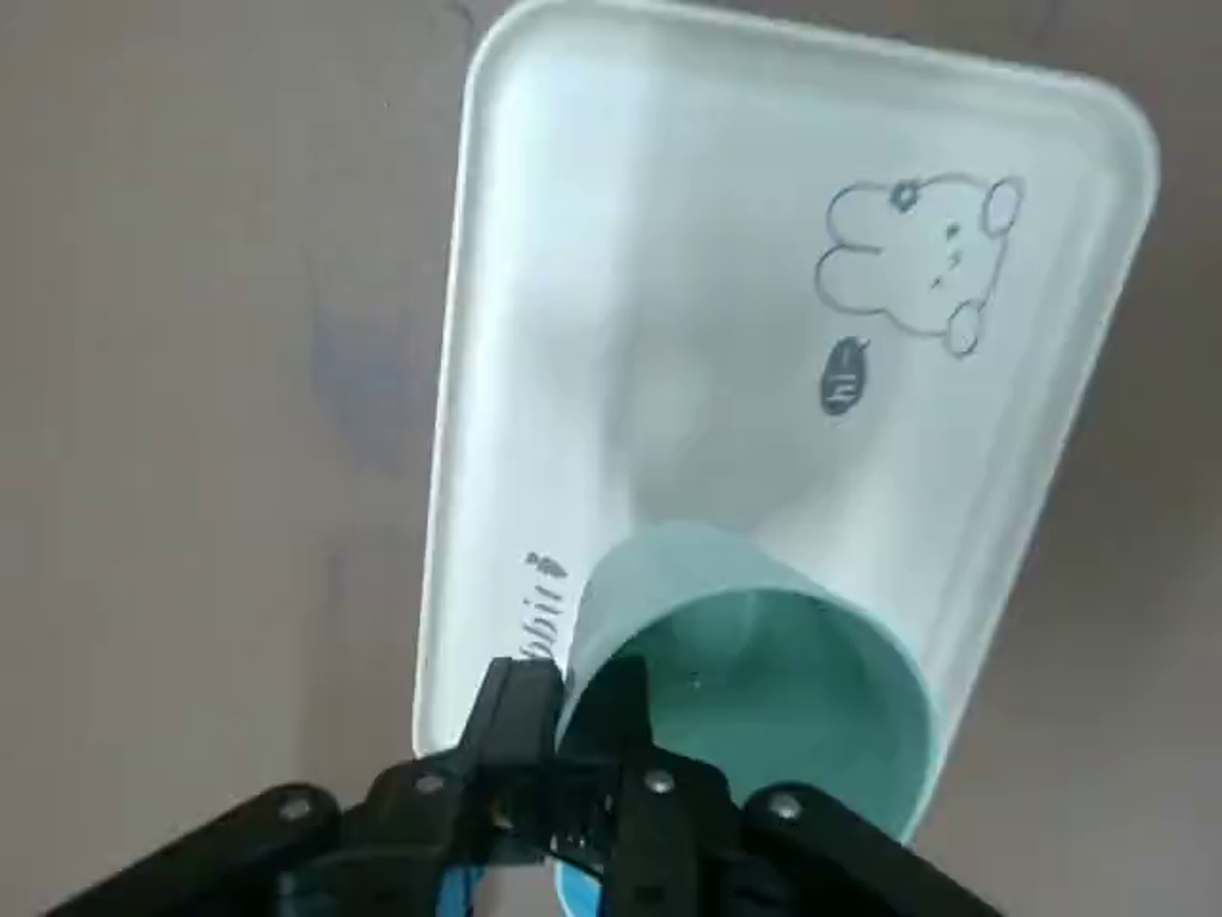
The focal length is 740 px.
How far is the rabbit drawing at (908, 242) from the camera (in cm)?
25.8
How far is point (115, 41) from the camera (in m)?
0.23
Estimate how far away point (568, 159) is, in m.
0.24
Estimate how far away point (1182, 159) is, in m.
0.24
